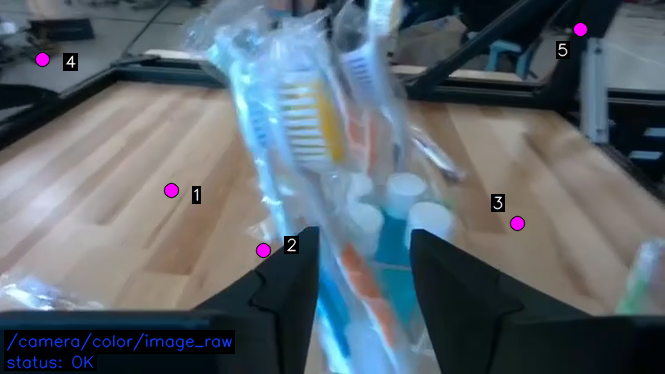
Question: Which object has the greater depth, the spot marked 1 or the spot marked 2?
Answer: the spot marked 1

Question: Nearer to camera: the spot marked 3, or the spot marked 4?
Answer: the spot marked 3

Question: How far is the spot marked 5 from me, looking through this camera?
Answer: 46.9 cm

